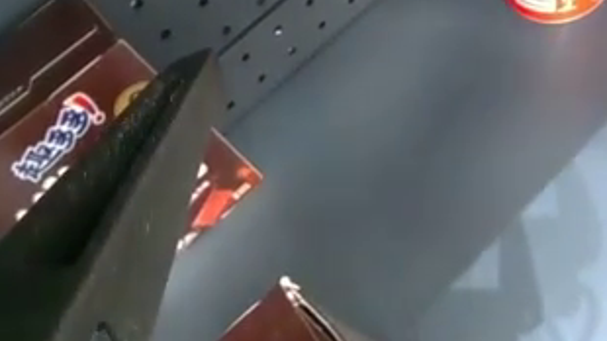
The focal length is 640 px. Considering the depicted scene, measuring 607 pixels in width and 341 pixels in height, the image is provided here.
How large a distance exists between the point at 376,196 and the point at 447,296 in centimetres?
6.7

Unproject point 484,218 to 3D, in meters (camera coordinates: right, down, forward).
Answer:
(0.094, 0.025, 0.326)

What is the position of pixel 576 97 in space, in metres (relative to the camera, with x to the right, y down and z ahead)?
(0.151, -0.040, 0.333)

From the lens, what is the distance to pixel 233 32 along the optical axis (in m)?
0.351

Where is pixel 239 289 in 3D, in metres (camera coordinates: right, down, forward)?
(-0.031, 0.061, 0.355)

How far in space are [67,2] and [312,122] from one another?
15.2cm

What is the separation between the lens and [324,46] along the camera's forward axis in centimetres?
40.2

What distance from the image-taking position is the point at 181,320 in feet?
1.171

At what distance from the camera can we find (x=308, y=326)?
184 mm

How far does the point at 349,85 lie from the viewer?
385 mm

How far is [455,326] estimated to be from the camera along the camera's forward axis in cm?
31.0

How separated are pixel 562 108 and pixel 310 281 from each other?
165 millimetres

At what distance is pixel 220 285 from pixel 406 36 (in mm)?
179

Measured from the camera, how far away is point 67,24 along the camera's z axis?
0.889 feet

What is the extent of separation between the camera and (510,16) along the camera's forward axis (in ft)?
1.204

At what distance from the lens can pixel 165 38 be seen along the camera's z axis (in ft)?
1.080

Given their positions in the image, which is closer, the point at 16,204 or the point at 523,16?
the point at 16,204

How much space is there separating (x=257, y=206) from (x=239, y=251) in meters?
0.026

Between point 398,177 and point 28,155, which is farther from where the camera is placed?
point 398,177

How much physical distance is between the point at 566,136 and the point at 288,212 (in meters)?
0.158
